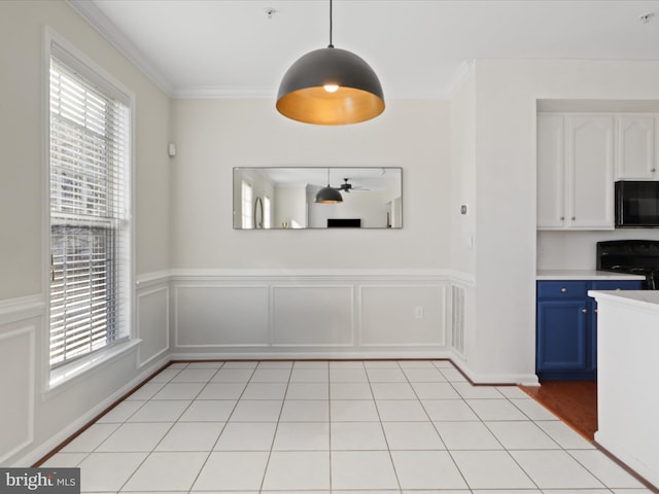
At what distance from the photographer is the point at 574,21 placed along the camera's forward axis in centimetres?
273

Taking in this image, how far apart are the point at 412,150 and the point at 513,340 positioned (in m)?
2.02

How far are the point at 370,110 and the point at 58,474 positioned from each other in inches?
96.3

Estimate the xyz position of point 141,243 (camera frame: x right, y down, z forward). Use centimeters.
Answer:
(-161, -3, 336)

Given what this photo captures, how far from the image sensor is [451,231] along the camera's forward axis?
396 cm

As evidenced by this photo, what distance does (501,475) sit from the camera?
79.7 inches

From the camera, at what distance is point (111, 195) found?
2992 mm

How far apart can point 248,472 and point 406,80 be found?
341 centimetres

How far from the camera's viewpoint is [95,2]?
251cm

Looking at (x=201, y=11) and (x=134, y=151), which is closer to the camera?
(x=201, y=11)

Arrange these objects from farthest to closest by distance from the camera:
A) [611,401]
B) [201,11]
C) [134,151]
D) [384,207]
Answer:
[384,207]
[134,151]
[201,11]
[611,401]

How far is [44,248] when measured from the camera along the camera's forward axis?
217cm

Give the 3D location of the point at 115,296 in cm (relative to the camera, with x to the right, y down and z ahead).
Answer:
(-167, 39, 305)

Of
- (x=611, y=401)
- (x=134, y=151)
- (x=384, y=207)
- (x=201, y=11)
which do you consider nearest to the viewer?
(x=611, y=401)

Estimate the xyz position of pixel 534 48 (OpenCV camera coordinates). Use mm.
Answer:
(1638, -1580, 3113)

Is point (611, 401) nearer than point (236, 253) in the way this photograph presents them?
Yes

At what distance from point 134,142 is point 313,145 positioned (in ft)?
5.38

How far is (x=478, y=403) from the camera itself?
2922 mm

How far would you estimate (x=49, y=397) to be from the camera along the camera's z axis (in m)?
2.22

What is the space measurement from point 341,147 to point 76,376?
2.92m

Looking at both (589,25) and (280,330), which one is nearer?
(589,25)

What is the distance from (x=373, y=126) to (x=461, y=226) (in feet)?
4.42

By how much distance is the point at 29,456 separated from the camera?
2.07m
